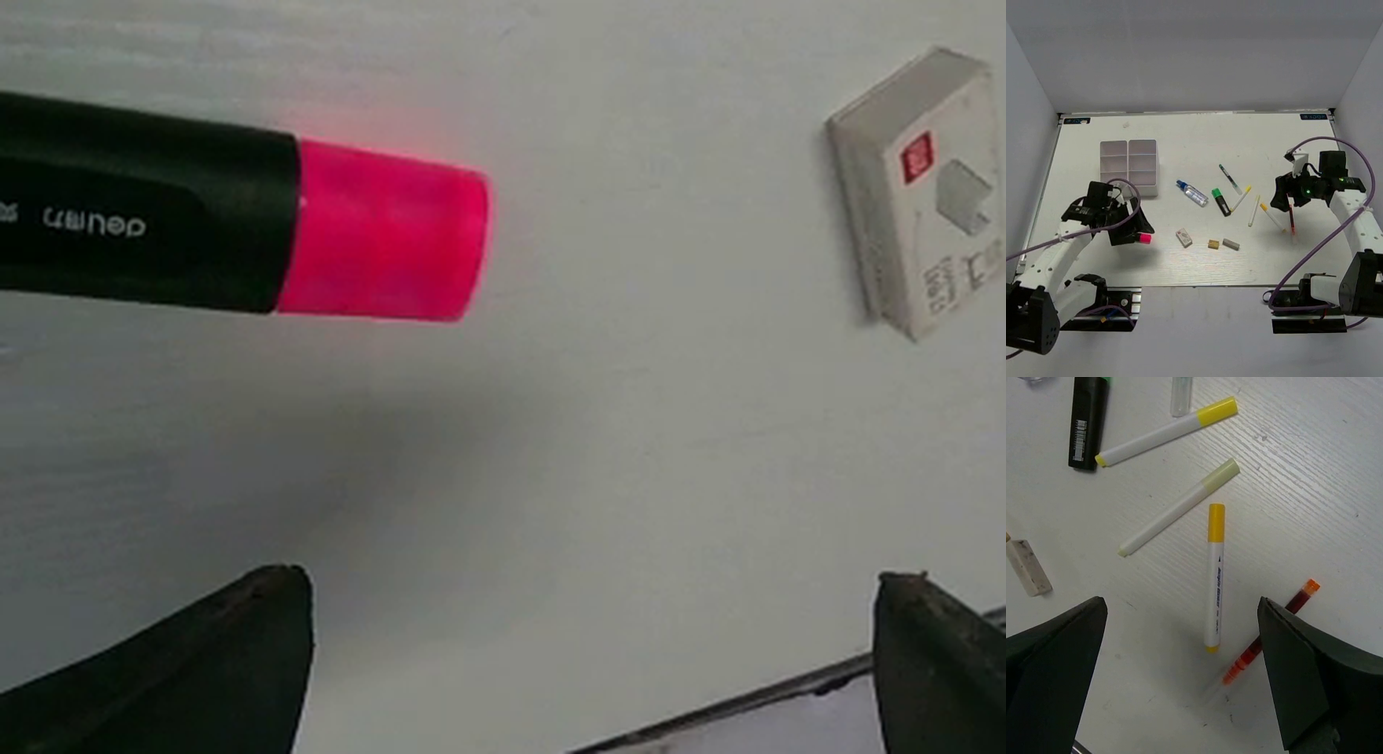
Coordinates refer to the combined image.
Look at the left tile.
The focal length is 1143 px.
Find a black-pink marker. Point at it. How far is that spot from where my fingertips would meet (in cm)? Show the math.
Where the fingertips would meet: at (586, 594), depth: about 14.9 cm
Black-pink marker: at (70, 201), depth: about 14.7 cm
Ahead = object depth - fingertip depth = 14.7 - 14.9 = -0.2 cm
Right of the fingertips: about -6.7 cm
Down from the fingertips: about -5.1 cm
Straight-line distance = sqrt(ahead^2 + right^2 + down^2) = sqrt((-0.2)^2 + (-6.7)^2 + (-5.1)^2) = 8.4 cm
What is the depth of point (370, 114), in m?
0.18
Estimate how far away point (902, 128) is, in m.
0.22
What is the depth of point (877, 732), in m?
0.38
